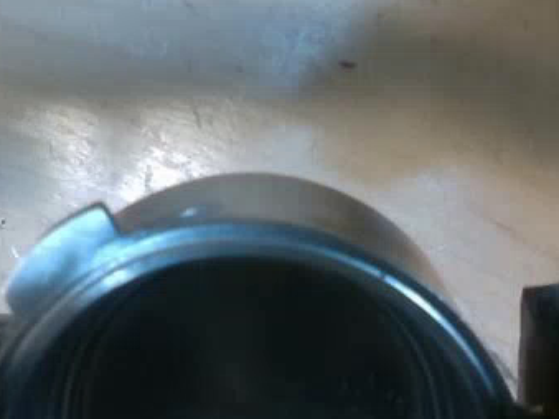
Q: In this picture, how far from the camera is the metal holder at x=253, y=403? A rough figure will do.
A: It's about 13 cm away.
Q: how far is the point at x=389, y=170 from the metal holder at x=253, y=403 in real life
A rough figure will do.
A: 13 cm or so.
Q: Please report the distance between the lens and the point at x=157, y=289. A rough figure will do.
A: That's 13 cm.
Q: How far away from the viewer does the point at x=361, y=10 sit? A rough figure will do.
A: Roughly 25 cm.
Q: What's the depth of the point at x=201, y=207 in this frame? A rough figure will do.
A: About 11 cm from the camera.
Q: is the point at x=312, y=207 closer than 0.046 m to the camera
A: no
